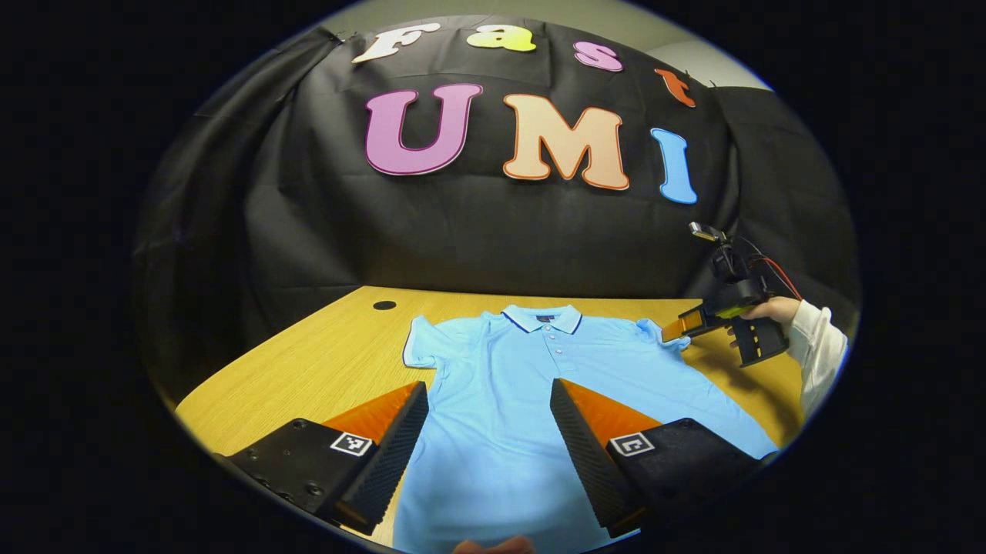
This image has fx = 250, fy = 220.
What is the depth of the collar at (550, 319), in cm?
50.0
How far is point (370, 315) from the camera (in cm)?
46.6
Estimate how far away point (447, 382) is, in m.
0.281
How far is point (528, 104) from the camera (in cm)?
45.9
